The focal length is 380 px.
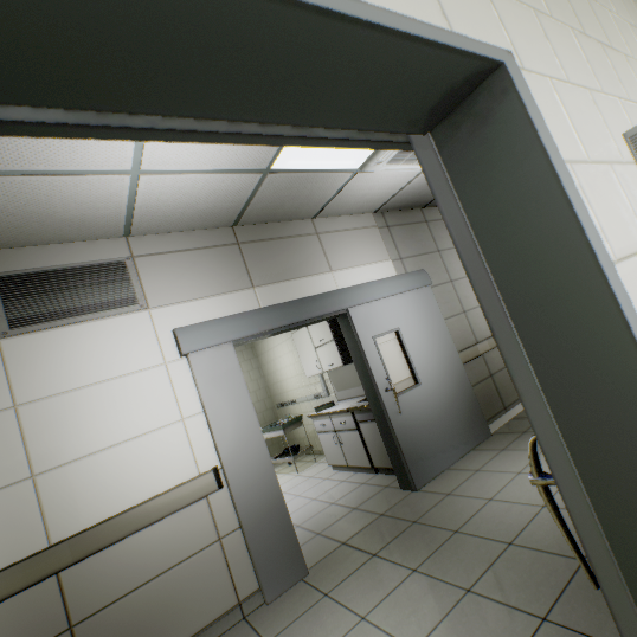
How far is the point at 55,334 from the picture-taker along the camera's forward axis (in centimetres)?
305

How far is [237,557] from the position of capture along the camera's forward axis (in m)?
3.20

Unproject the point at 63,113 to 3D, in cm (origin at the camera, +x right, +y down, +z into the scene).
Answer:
(-40, -33, 62)

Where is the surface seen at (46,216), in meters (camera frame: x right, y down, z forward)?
(-1.92, -0.73, 2.80)

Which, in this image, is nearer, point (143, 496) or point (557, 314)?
point (557, 314)

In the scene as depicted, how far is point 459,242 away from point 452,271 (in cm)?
488

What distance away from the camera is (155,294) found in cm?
347

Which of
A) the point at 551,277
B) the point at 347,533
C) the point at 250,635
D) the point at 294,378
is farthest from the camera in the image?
the point at 294,378

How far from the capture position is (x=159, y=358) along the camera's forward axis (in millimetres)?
3340

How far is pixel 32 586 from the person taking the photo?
2622 mm

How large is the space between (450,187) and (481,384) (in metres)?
4.77

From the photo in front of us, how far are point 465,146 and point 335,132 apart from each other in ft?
1.05

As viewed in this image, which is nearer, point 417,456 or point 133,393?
point 133,393

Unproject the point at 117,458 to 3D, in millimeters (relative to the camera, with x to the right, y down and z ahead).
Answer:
(-1509, 1057, 3014)

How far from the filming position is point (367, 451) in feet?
17.0

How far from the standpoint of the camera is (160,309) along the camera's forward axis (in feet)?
11.3

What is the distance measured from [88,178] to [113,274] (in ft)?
3.26

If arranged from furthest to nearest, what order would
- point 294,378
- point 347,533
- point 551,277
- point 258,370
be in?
point 258,370 → point 294,378 → point 347,533 → point 551,277

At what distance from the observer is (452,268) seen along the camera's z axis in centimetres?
555

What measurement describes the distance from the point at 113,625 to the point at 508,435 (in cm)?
426

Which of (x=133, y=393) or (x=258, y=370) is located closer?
(x=133, y=393)

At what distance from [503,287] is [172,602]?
332cm

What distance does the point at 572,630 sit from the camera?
71.5 inches
